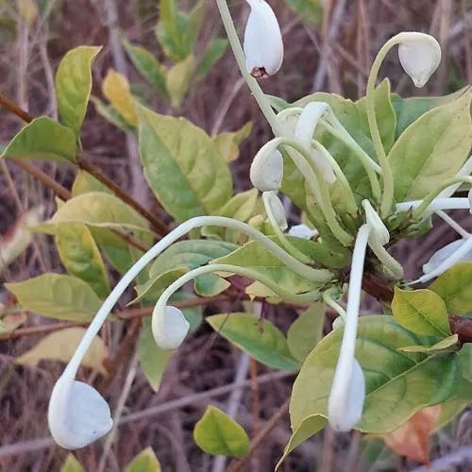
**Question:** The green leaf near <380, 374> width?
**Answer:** about 3.1 cm

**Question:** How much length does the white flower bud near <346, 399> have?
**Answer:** about 1.5 cm

